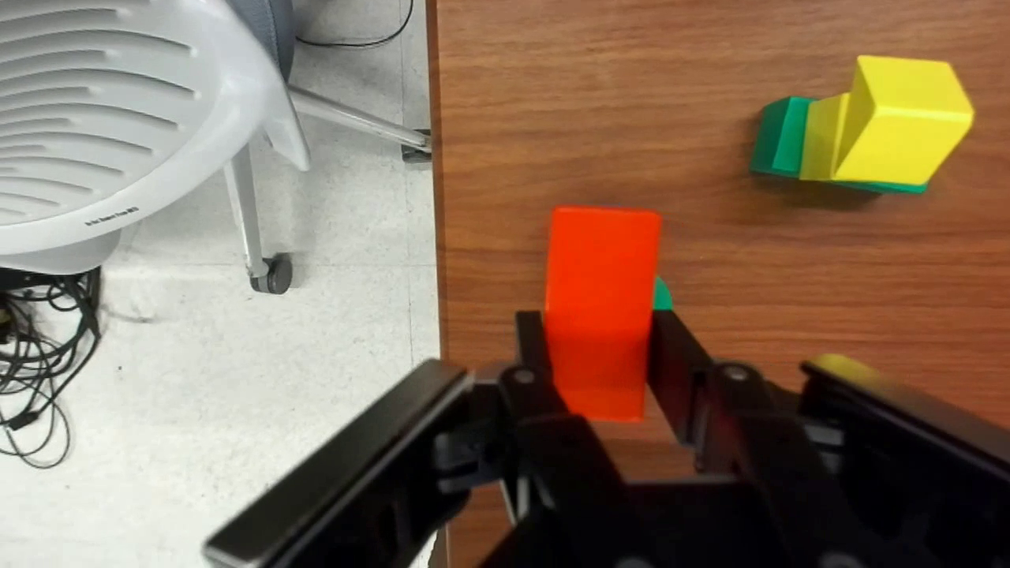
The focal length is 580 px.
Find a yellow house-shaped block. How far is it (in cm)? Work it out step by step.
Pixel: (907, 126)
Opposite edges: (884, 182), (892, 58)
Size in the image = √((892 − 884)² + (182 − 58)²) = 124 px
Physical size ≈ 4.0 cm
Depth = focal length × physical size ÷ size in the image = 580 × 4.0 ÷ 124 = 18.7 cm
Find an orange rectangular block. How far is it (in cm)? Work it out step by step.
Pixel: (604, 267)
Opposite edges: (544, 309), (651, 317)
Size in the image = √((651 − 544)² + (317 − 309)²) = 107 px
Physical size ≈ 2.9 cm
Depth = focal length × physical size ÷ size in the image = 580 × 2.9 ÷ 107 = 15.7 cm
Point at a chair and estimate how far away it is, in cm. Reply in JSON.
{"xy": [166, 117], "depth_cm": 48.2}
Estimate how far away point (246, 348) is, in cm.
110.8
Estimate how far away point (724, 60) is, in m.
0.247
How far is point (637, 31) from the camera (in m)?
0.249
